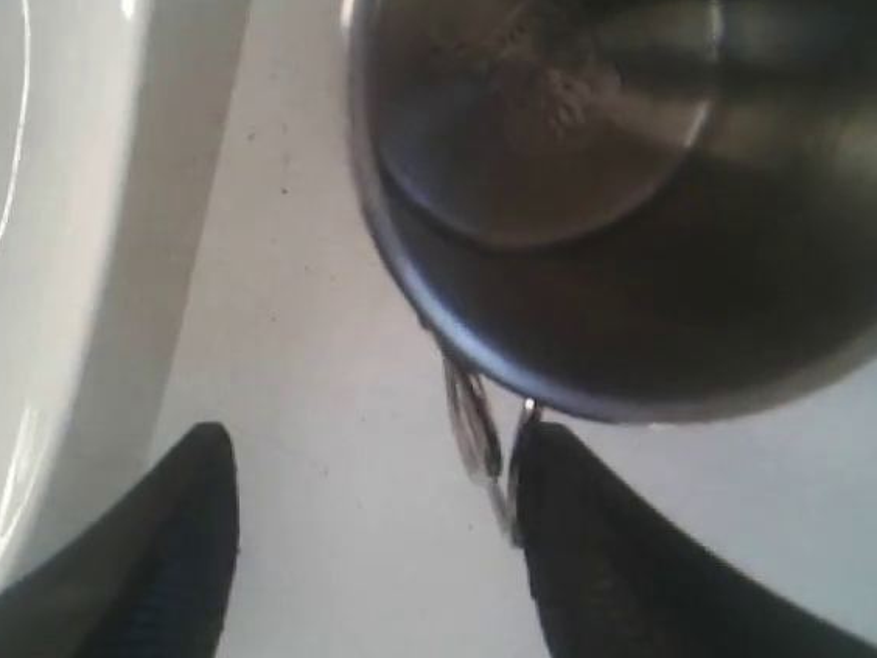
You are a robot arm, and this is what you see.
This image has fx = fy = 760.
### sideways offset the steel mug at (613,190) vs gripper
Options: right: 4.8 cm | left: 4.8 cm
right: 4.8 cm

### Along the gripper frame's vertical axis, how far is the steel mug at (613,190) from where the gripper points?
Options: up: 4.4 cm | down: 4.4 cm
up: 4.4 cm

### Please tell me the depth of the steel mug at (613,190) as seen from the camera.
Options: 3.8 cm | 6.1 cm | 9.7 cm | 15.4 cm
15.4 cm

